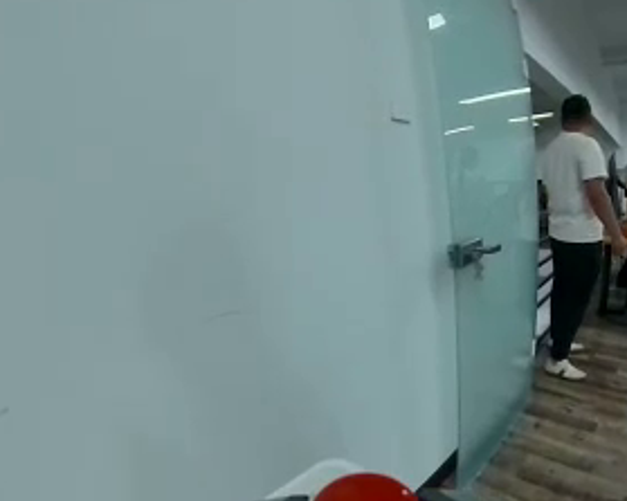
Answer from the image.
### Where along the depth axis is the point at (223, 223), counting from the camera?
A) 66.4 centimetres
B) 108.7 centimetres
A

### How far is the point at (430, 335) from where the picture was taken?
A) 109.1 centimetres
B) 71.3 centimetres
A

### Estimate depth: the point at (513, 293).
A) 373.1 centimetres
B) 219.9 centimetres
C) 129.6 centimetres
C

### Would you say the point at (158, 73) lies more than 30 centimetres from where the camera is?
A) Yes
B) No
A

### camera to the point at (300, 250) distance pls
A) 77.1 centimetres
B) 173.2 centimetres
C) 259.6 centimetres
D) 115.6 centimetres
A

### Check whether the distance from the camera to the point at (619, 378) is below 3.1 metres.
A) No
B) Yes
B

